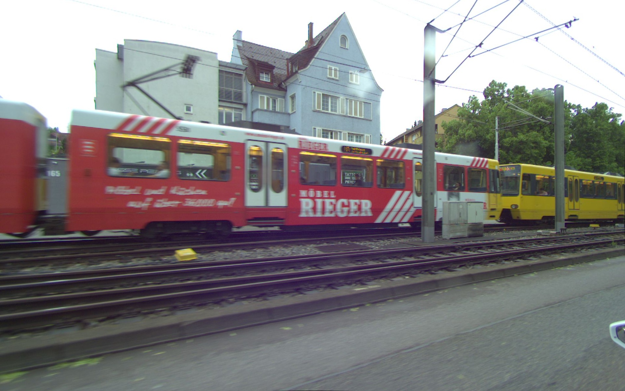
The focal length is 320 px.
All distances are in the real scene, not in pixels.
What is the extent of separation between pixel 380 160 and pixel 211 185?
887 cm

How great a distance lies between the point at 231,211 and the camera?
32.2 ft

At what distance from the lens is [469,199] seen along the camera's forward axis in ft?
43.0

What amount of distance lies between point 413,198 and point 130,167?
1042 centimetres

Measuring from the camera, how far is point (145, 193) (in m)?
8.66

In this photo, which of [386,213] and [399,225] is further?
[399,225]

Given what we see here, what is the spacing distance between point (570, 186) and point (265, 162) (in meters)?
20.4

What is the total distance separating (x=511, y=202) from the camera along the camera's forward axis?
18350 mm

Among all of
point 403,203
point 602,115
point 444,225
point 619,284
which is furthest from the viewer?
point 602,115

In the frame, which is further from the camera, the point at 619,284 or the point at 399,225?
the point at 399,225

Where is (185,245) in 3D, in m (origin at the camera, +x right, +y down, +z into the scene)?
(-3.35, 1.18, 8.25)

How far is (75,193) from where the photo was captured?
8.38 meters

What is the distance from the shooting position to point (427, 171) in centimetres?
1112

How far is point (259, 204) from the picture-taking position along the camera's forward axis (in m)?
10.2

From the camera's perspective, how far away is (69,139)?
7975 mm

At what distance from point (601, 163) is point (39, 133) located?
214 ft

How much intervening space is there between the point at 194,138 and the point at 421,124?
7.56 metres

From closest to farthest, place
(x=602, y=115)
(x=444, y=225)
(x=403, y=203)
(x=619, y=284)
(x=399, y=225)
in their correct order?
(x=619, y=284) → (x=444, y=225) → (x=403, y=203) → (x=399, y=225) → (x=602, y=115)

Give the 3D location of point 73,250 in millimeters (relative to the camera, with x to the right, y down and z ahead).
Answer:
(-6142, 1286, 8151)

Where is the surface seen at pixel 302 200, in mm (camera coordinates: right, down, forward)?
(-427, 95, 10937)

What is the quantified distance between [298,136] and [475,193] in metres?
9.80

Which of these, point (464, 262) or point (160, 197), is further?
point (160, 197)

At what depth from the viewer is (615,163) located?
52773 mm
